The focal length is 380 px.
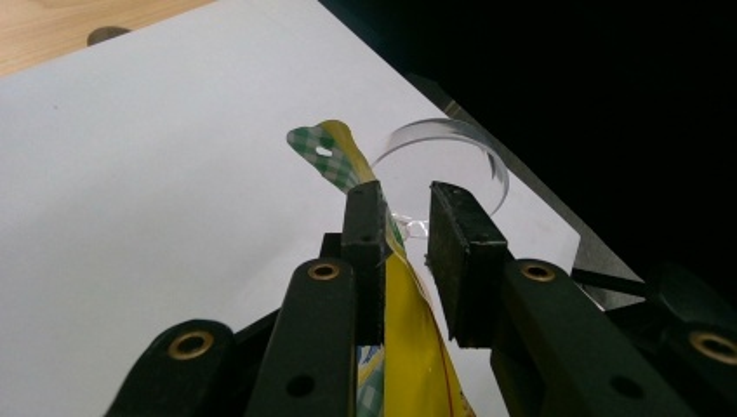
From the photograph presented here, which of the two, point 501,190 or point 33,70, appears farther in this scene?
point 33,70

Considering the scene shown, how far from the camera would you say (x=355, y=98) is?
42.5 centimetres

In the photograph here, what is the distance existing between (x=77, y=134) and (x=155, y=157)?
0.054m

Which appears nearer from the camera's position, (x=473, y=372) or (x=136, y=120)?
(x=136, y=120)

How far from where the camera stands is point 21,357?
8.37 inches

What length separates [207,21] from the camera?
0.384 m

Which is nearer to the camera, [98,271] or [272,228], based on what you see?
[98,271]

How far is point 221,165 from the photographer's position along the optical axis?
0.319 m

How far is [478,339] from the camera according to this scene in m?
0.085

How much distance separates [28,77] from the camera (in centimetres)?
28.4

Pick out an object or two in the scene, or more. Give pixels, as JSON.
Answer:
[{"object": "bag", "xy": [331, 157]}]

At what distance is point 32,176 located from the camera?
0.255m

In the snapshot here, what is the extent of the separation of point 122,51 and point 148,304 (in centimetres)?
22.7

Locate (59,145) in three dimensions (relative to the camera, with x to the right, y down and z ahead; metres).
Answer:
(-0.224, -0.046, 0.271)

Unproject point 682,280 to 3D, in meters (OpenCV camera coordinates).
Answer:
(0.352, 0.081, 0.421)

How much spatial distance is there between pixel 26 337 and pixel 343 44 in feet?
1.323

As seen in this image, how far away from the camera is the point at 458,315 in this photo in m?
0.083

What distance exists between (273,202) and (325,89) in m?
0.157
